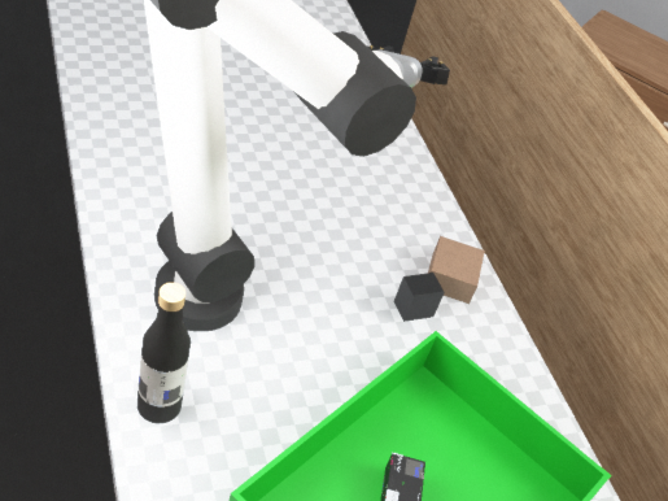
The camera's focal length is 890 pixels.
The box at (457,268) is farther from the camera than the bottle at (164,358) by 1 foot.
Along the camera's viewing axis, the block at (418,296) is 4 feet out.
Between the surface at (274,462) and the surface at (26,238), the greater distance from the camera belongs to the surface at (26,238).
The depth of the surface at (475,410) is 4 feet.
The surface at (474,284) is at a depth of 5 feet.
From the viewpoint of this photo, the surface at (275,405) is 4 feet away.
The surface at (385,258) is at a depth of 5 feet.
